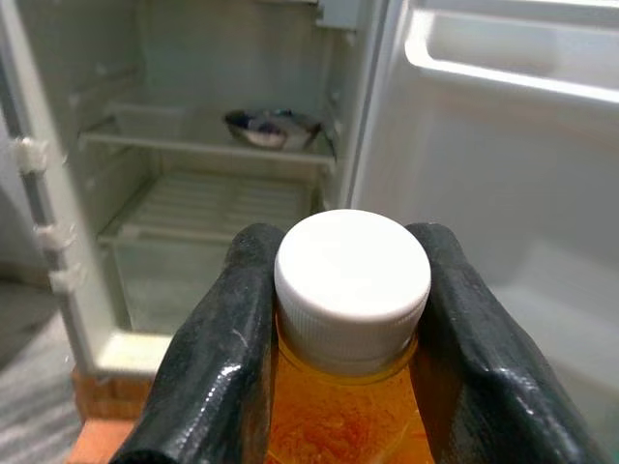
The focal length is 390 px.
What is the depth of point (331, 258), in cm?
7.0
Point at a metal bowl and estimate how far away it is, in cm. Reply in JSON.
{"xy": [274, 130], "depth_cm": 58.7}
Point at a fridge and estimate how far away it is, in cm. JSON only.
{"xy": [467, 113], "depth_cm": 31.6}
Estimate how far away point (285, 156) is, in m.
0.582
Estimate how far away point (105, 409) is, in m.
0.791
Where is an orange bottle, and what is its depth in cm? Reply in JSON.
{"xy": [353, 271], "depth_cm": 6.8}
